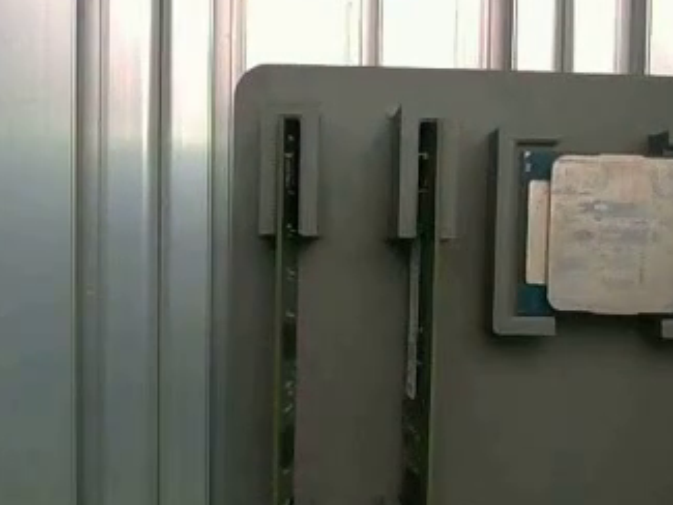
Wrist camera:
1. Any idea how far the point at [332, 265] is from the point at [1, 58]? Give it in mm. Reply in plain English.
Taking depth into account, the point at [332, 265] and the point at [1, 58] are 115 millimetres apart.
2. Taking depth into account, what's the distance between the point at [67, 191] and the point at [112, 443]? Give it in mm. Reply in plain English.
The real-world distance between the point at [67, 191] and the point at [112, 443] is approximately 76 millimetres.
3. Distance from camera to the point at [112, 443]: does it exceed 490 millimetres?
Nope.
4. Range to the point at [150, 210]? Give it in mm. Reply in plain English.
The camera is separated from the point at [150, 210] by 240 millimetres.
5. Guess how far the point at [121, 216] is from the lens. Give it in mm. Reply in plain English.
The point at [121, 216] is at a depth of 240 millimetres.
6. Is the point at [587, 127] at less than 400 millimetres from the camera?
Yep.
